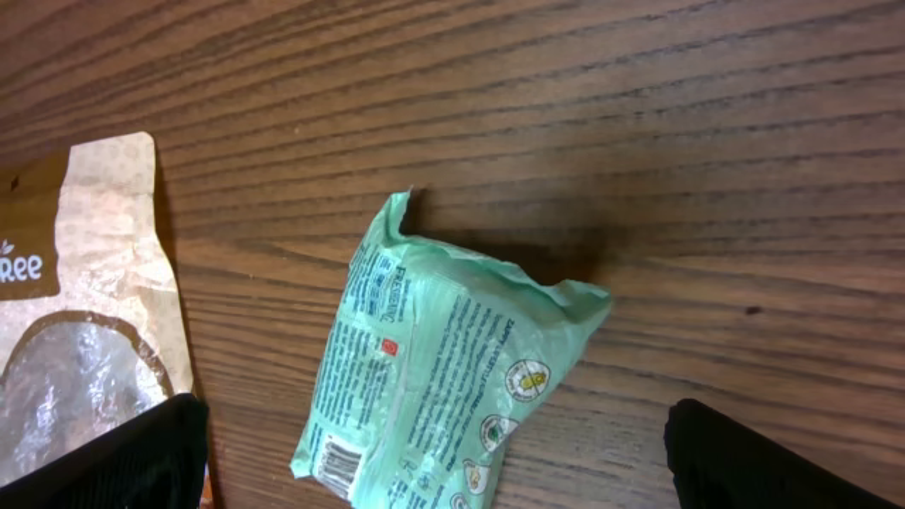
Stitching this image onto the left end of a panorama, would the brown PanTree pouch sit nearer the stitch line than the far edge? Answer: no
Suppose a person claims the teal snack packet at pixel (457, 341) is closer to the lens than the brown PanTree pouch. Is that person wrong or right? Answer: right
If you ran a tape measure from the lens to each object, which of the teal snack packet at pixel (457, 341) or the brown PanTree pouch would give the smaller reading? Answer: the teal snack packet
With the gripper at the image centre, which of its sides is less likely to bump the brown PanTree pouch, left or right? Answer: right
